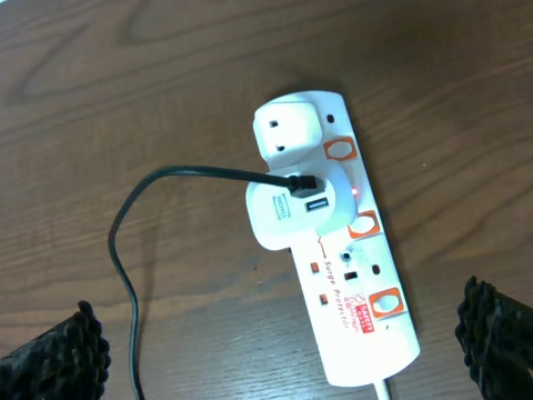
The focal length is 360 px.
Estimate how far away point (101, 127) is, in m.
0.34
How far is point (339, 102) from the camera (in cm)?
26.4
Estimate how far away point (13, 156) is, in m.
0.36
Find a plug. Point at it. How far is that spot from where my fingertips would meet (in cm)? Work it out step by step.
Where the fingertips would meet: at (267, 330), depth ≈ 9.5 cm
Plug: at (288, 216), depth ≈ 23.0 cm
Ahead = object depth − fingertip depth = 23.0 − 9.5 = 13.5 cm
Right of the fingertips ≈ 1.3 cm
Down from the fingertips ≈ -2.4 cm
Distance = √(ahead² + right² + down²) = √(13.5² + 1.3² + (-2.4)²) = 13.8 cm
